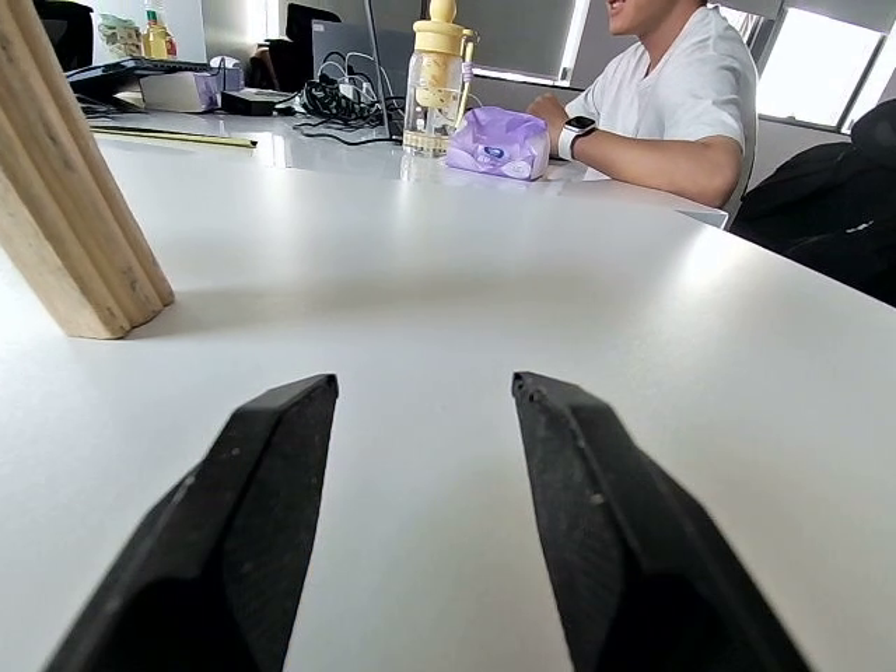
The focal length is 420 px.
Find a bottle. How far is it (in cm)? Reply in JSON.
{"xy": [433, 72], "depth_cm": 62.2}
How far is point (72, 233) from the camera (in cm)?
16.4
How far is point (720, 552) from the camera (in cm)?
5.7
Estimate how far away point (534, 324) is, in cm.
24.0
